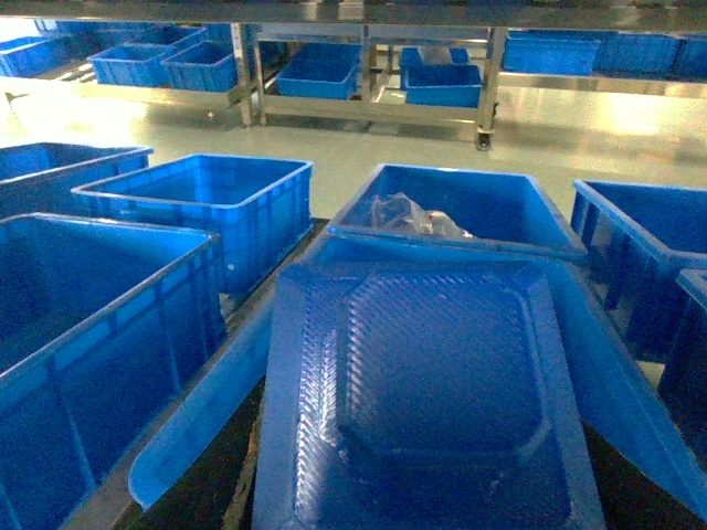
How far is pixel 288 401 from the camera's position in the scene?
0.067m

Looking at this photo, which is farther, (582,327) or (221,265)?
(221,265)

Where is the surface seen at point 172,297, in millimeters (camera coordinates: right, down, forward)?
(-221, 29, 511)

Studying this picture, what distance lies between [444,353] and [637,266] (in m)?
0.705

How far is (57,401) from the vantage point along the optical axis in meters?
0.364

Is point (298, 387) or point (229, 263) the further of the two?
point (229, 263)

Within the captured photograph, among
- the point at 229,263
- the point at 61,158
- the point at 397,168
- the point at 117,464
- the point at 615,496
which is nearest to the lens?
the point at 615,496

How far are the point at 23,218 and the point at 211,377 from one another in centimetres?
52.1

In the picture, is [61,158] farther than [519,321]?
Yes

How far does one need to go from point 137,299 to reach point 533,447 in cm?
46.6

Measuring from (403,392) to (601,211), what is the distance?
90.0 centimetres

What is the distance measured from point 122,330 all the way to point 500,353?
449mm

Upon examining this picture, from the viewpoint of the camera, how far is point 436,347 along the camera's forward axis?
0.068 m

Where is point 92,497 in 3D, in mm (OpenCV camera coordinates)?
(-247, 205, 399)

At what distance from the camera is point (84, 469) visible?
0.397 m

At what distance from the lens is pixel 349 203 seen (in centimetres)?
73.8

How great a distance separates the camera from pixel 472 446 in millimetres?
64

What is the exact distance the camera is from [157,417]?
49.9cm

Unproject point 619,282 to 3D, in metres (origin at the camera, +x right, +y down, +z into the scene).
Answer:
(0.414, 0.015, 0.717)

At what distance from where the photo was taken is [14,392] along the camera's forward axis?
1.068 feet

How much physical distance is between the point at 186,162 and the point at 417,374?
113.3 centimetres

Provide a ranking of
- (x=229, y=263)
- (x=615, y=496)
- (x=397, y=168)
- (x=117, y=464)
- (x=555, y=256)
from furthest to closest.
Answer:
(x=397, y=168)
(x=229, y=263)
(x=555, y=256)
(x=117, y=464)
(x=615, y=496)

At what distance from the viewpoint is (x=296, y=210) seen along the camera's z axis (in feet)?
3.288
